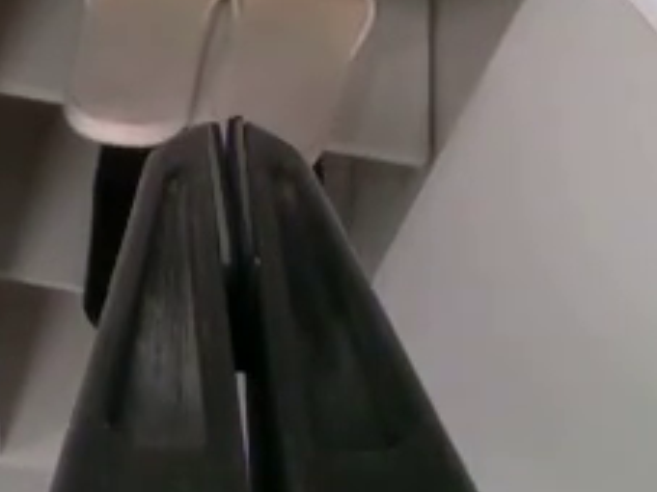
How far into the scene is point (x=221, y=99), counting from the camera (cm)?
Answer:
56.5 cm
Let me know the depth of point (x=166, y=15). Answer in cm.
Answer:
58.7 cm
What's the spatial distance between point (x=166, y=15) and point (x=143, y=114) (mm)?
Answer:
76 mm
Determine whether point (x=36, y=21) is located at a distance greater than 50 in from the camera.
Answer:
no
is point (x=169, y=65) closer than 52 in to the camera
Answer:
yes
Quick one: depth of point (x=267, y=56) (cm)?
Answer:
59.0 cm
